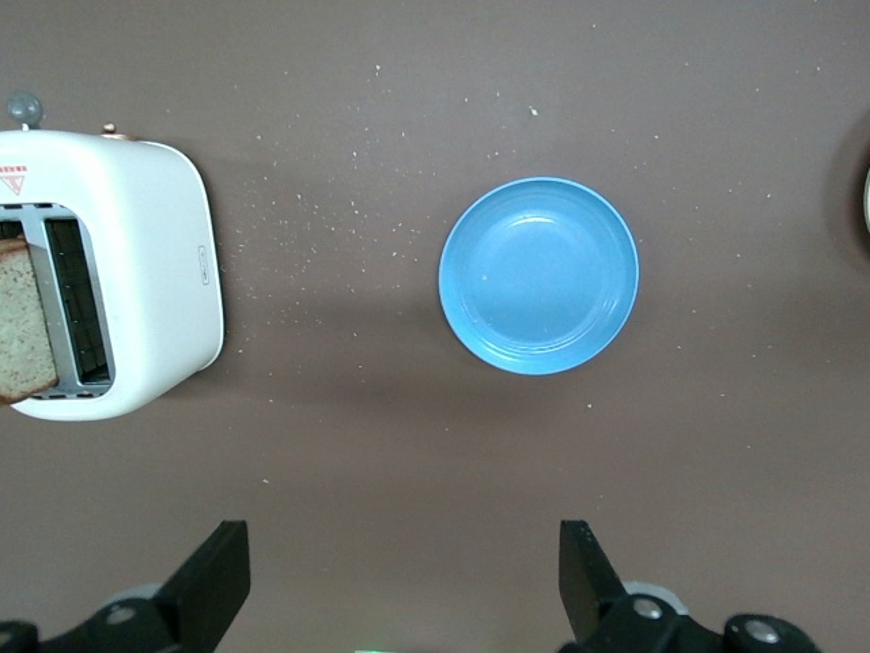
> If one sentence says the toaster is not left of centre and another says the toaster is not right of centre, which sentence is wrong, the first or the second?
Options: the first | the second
the first
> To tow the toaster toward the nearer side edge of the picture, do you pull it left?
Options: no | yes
yes
